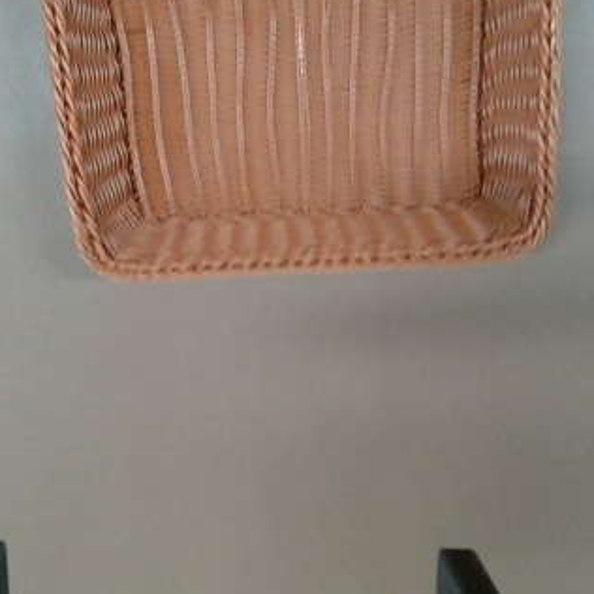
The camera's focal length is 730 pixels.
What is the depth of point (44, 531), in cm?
64.8
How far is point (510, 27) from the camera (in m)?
0.515
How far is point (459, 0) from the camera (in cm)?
53.5
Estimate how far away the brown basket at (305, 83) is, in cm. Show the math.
Real span ≈ 34.1 cm
Edge pixels: (56, 97), (557, 72)
Span in the image = √((557 − 56)² + (97 − 72)²) = 502 px
Depth = focal length × real span ÷ span in the image = 730 × 34.1 ÷ 502 = 49.6 cm
